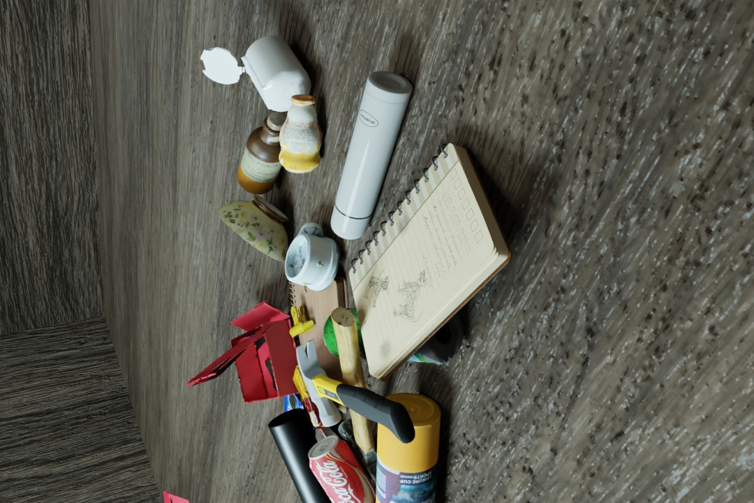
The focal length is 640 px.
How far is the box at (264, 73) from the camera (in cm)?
96.4
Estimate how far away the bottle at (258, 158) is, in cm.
105.5
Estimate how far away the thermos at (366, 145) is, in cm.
79.5
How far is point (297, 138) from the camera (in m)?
0.902
